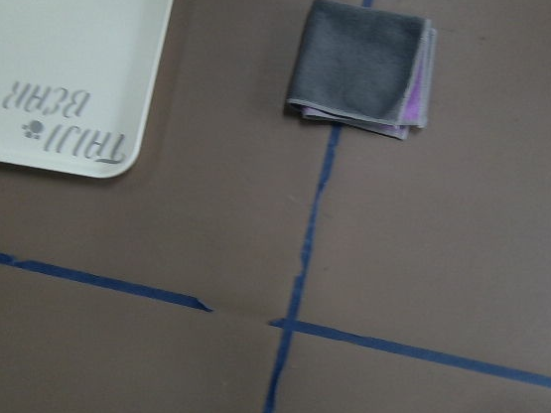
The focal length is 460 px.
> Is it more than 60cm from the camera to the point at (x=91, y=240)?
no
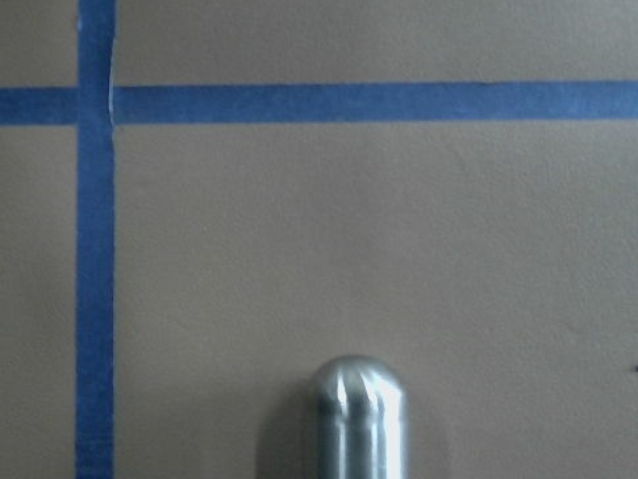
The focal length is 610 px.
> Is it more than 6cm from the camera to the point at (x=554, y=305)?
yes
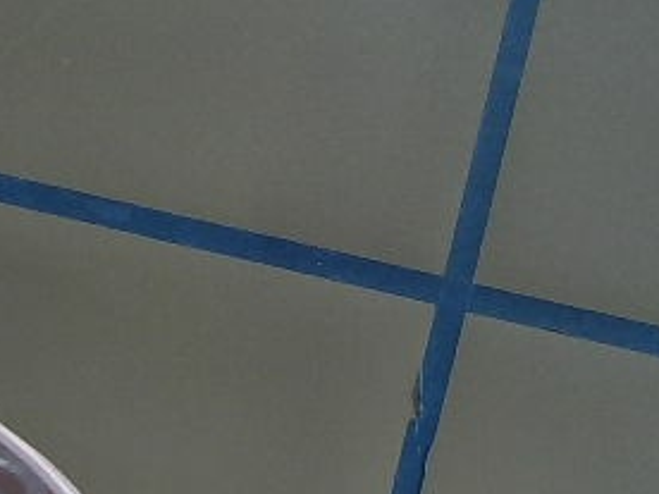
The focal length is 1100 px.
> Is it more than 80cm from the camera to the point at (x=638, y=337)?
no
